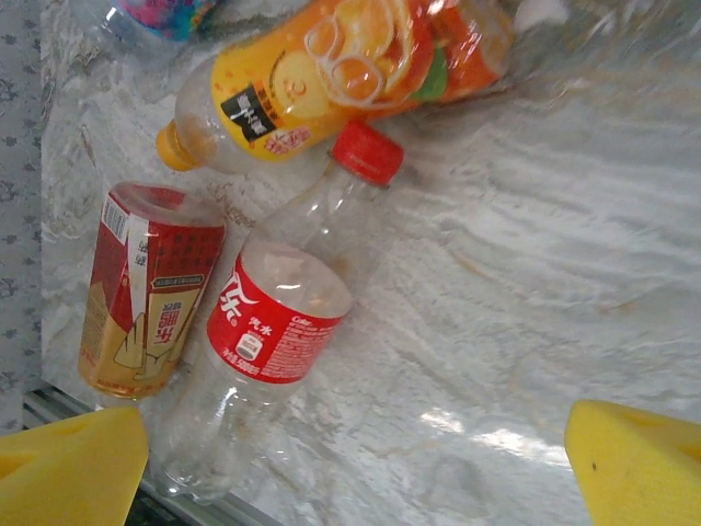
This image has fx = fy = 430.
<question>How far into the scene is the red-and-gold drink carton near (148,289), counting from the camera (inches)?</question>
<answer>That's 10.2 inches.</answer>
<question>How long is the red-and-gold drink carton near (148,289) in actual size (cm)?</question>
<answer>Best guess, 14.9 centimetres.</answer>
